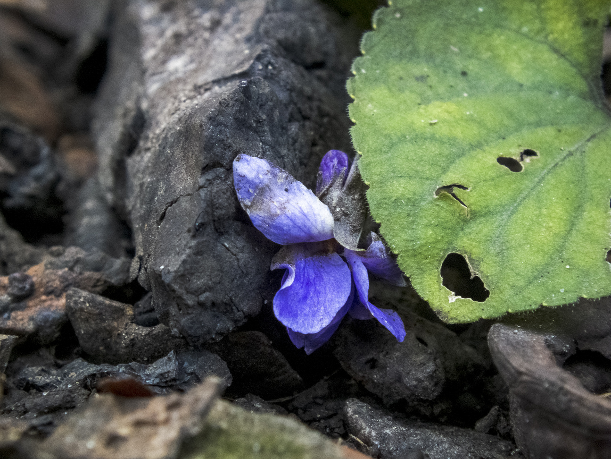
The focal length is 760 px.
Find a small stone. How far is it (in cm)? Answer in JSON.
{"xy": [415, 366], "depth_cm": 8.6}
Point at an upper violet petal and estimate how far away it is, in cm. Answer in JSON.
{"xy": [280, 203], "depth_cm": 8.0}
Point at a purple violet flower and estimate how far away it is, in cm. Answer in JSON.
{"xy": [317, 247], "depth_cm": 8.4}
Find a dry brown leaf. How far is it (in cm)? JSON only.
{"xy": [125, 434], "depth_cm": 6.4}
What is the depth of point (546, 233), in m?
0.086
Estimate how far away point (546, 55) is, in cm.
10.0
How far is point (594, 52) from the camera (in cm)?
10.1
